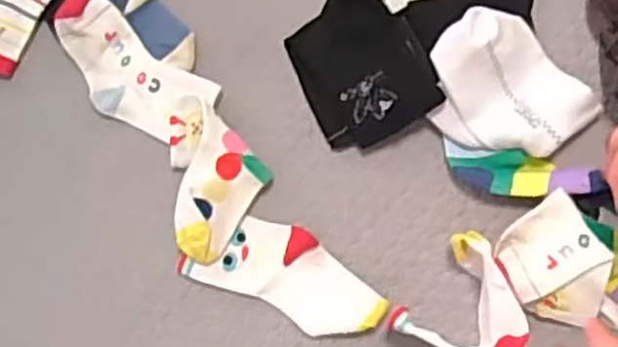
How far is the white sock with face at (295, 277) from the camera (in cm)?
62.5
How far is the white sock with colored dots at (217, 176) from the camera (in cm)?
64.0
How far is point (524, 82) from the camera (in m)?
0.631
